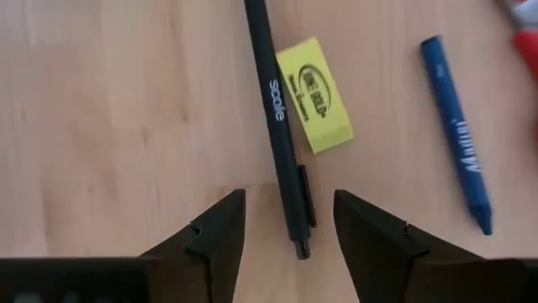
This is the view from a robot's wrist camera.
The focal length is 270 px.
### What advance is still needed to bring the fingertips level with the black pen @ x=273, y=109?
Around 0.8 inches to go.

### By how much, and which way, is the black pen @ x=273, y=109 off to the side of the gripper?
Roughly 0.3 inches to the left.

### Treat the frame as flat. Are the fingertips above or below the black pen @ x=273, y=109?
The fingertips appear below the black pen @ x=273, y=109 in the frame.

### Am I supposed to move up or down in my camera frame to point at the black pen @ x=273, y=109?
I'd say up.

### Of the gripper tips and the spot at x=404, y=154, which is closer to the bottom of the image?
The gripper tips are closer to the bottom edge than the spot at x=404, y=154.

